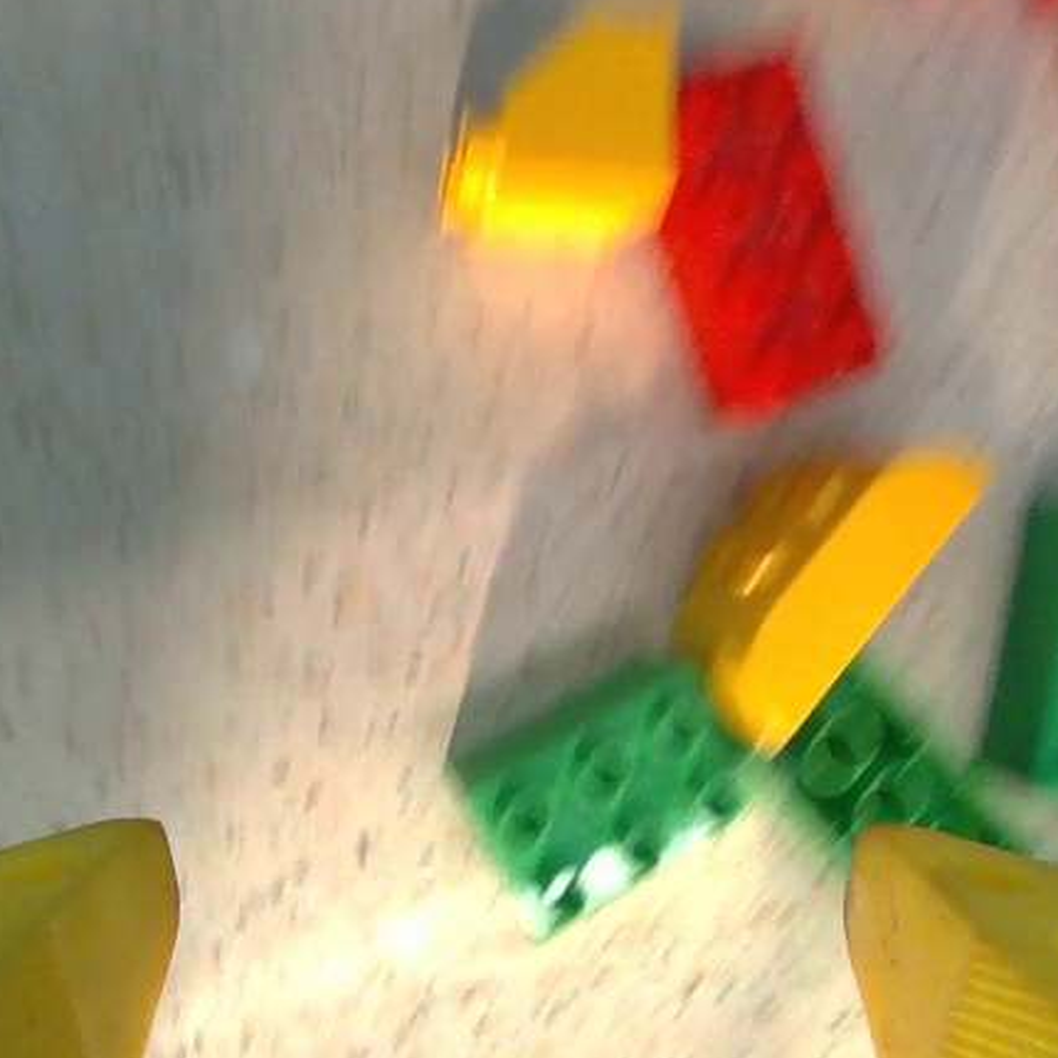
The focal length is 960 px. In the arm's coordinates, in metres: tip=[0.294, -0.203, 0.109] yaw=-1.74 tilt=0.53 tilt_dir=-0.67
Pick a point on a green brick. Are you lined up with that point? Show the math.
Green brick: pixel (605, 787)
Where the gripper would land: (380, 697)
Offset right in the picture ≈ 0.038 m
Offset up in the picture ≈ -0.015 m
Picture right, in the arm's axes = (cos(yaw), sin(yaw)) = (cos(-1.74), sin(-1.74)) = (-0.168, -0.986)
Picture up, in the arm's axes = (-sin(yaw), cos(yaw)) = (0.986, -0.168)
Move = offset right · picture right + offset up · picture up = 0.038 · (-0.168, -0.986) + (-0.015) · (0.986, -0.168) = (-0.021, -0.035) m
Target = tip + move = (0.294, -0.203) + (-0.021, -0.035) = (0.273, -0.238) m
Length of the move = √((-0.021)² + (-0.035)²) = 0.041 m
Lined up (within 0.02 m)? 0.041 ≥ 0.02, so no
